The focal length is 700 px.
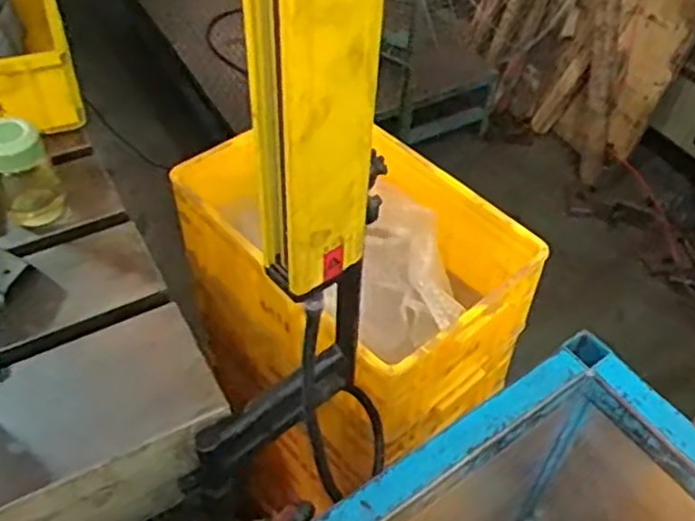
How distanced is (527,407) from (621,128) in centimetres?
229.6

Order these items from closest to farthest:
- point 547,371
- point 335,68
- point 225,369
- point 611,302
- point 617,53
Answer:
1. point 335,68
2. point 547,371
3. point 225,369
4. point 611,302
5. point 617,53

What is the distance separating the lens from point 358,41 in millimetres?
421

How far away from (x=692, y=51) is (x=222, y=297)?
1.980 metres

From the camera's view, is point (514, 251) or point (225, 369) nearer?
point (514, 251)

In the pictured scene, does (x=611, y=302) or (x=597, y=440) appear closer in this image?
(x=597, y=440)

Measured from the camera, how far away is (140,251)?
886mm

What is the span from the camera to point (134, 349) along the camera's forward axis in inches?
31.94

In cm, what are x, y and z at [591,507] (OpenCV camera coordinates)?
(31.6, 32.1, 89.3)

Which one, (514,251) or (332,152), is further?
(514,251)

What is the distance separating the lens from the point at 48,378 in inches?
30.75

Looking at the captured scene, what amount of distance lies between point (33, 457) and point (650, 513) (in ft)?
2.266

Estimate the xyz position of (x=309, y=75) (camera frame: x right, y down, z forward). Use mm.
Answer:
(-22, -108, 413)

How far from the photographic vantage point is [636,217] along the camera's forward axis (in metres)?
2.529

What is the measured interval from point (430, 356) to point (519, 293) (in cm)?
20.9

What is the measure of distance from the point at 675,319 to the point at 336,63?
2.302m

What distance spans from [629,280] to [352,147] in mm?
2231

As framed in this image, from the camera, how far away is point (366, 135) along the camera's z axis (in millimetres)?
480

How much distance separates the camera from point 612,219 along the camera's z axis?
2542mm

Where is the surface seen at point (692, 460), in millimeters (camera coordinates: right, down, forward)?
(332, 193, 658)

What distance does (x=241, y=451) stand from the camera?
0.784 m

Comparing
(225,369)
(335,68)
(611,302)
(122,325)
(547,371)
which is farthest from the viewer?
(611,302)

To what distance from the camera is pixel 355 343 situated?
0.839 metres
